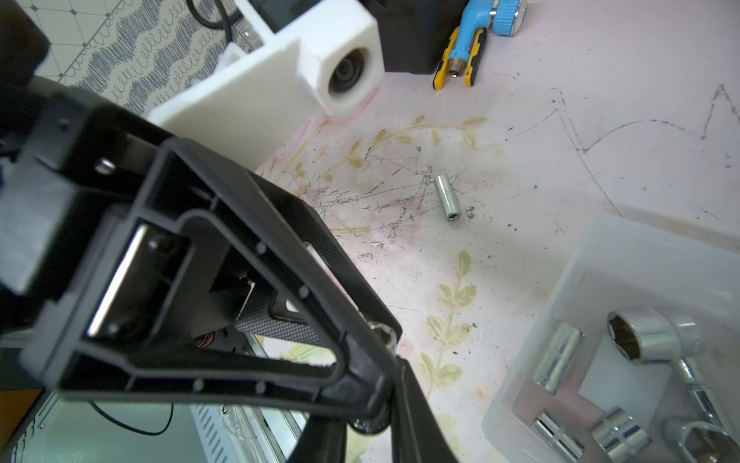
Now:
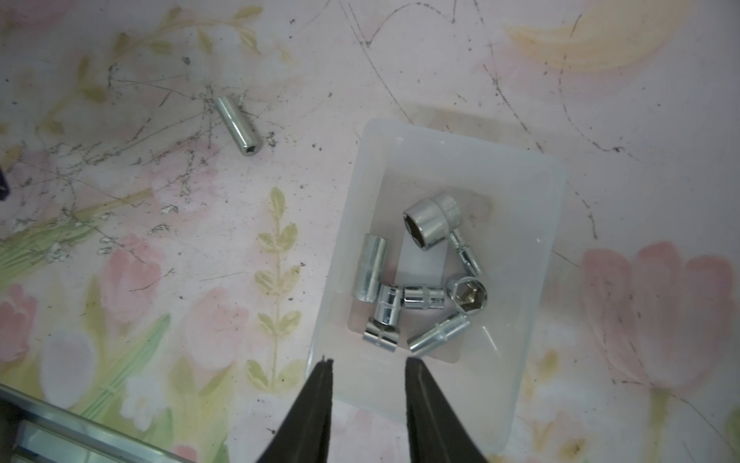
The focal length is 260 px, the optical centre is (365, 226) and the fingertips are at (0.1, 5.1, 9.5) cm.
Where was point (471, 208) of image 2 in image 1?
[717, 342]
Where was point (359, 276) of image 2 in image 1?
[541, 358]
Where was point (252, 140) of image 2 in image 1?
[456, 210]
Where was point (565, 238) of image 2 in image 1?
out of view
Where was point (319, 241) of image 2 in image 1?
[496, 310]
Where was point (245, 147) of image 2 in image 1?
[449, 214]
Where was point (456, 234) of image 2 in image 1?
[691, 364]
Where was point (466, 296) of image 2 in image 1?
[702, 454]
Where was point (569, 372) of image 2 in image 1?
out of view
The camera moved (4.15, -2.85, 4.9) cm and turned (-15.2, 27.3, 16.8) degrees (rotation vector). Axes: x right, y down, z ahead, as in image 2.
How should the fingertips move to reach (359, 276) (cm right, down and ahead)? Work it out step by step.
In image 1: (541, 358)
Lens distortion: small
Corrected for the turn = (541, 358) rotated by (15.2, -27.3, -16.8) degrees = (405, 238)
Disparity in x = 405 - 359 = 46 px
Pixels from centre = 405 - 365 = 40 px
Depth = (focal length · move right - pixels from centre · move ahead) / disparity = (260 · 4.15 - 40 · 4.9) / 46 = (1079 - 196) / 46 = 883 / 46 = 19.2 cm
Right of the camera ≈ -0.5 cm
Down from the camera ≈ 3.4 cm
From the fingertips = (right, down, depth) - fingertips = (-0.5, 3.4, 19.2) - (0.1, 5.1, 9.5) = (-0.6, -1.7, 9.7) cm
Between the fingers? no
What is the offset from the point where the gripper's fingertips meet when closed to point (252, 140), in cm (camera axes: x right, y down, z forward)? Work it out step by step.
In image 1: (456, 210)
Lens distortion: small
Corrected for the turn = (456, 210) rotated by (15.2, -27.3, -16.8) degrees = (312, 132)
Disparity in x = 312 - 252 = 60 px
Pixels from centre = 312 - 365 = -53 px
Depth = (focal length · move right - pixels from centre · move ahead) / disparity = (260 · 4.15 - (-53) · 4.9) / 60 = (1079 - (-259.7)) / 60 = 1338.7 / 60 = 22.3 cm
Right of the camera ≈ -9.8 cm
Down from the camera ≈ -6.8 cm
From the fingertips = (right, down, depth) - fingertips = (-9.8, -6.8, 22.3) - (0.1, 5.1, 9.5) = (-9.9, -11.9, 12.8) cm
Between the fingers? no
